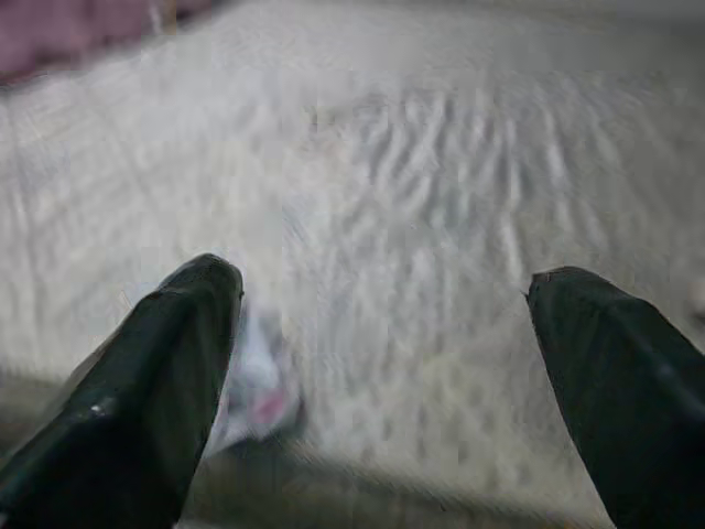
Operator: What distance is the wrapper seen at <255, 389> from the camera at?
Robot: 24.8cm or so.
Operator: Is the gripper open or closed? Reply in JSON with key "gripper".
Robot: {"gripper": "open"}
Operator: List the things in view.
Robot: Two dark gripper fingers, a wrinkled whitish surface, a crumpled white and pink item, and something pinkish-purple in the top-left corner.
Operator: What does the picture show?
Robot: A blurry view of two dark gripper fingers over a wrinkled, whitish fabric-like surface, with a small white and pink crumpled item near the left finger.
